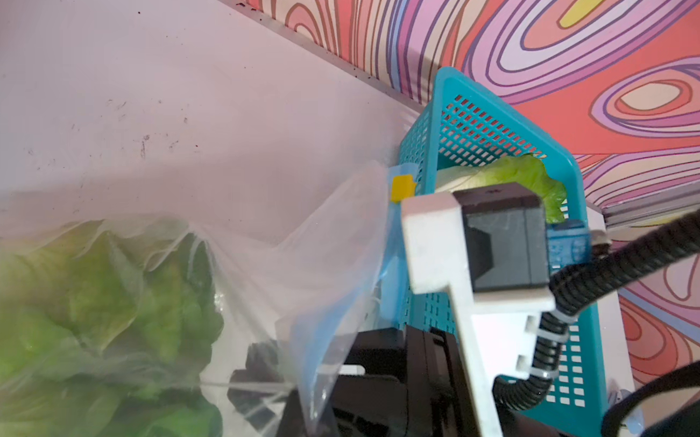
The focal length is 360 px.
Q1. Is the surface at [490, 330] nearer to the point the photo was taken from than the surface at [412, 165]? Answer yes or no.
A1. Yes.

Q2. Estimate depth: the surface at [161, 30].
A2. 360 mm.

Q3. Measured from the camera, is the surface at [247, 140] farther than the surface at [694, 131]? Answer yes or no.
A3. No.

Q4. What's the as-the-crow-flies distance from the surface at [247, 140] to the surface at [133, 25]?
A4. 160 mm.

Q5. Please report the distance between the lens and the surface at [548, 244].
A5. 128 mm.

